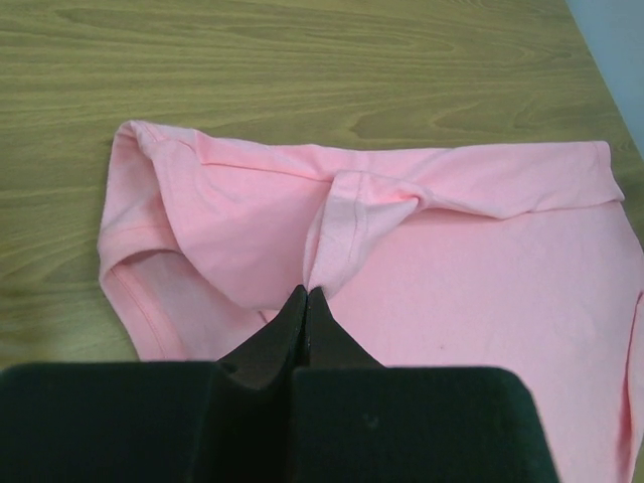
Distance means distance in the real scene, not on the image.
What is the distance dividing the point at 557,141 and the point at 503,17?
0.191m

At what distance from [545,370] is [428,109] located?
0.278 m

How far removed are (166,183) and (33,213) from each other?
70 millimetres

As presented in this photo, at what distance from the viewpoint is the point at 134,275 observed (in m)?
0.223

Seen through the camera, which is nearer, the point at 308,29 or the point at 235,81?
the point at 235,81

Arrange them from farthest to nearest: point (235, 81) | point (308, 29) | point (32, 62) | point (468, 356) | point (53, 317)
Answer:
point (308, 29) > point (468, 356) > point (235, 81) > point (32, 62) > point (53, 317)

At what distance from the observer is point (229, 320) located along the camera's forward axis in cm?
24.2

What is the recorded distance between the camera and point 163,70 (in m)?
0.274

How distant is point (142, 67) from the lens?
267 mm

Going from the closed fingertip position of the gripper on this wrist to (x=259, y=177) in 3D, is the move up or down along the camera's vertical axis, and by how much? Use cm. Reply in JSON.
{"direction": "up", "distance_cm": 6.4}

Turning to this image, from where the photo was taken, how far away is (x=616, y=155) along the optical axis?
57.7 cm

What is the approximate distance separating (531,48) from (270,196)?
0.496 metres

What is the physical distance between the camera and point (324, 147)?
0.999 ft

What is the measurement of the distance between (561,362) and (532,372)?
0.047 metres

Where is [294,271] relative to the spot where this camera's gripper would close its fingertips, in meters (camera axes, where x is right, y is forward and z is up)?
(-0.015, 0.120, 0.000)

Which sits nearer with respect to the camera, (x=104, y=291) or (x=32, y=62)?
(x=104, y=291)

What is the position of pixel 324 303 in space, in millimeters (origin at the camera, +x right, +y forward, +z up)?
(0, 124, -18)

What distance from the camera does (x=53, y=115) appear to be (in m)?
0.231

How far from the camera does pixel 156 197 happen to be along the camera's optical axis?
236mm

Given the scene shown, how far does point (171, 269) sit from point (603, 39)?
778 mm

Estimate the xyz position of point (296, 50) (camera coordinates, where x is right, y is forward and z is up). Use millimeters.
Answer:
(-25, 338, 170)

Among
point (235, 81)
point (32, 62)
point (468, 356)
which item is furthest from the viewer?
point (468, 356)

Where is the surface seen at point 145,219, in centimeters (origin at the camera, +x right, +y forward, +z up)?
(-10.4, 22.7, 1.6)

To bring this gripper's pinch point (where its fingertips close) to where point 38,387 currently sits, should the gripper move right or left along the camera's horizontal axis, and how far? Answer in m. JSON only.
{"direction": "left", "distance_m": 0.018}

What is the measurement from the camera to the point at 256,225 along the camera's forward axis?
0.264 meters

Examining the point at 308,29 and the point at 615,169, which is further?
the point at 615,169

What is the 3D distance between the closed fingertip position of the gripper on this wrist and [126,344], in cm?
12.7
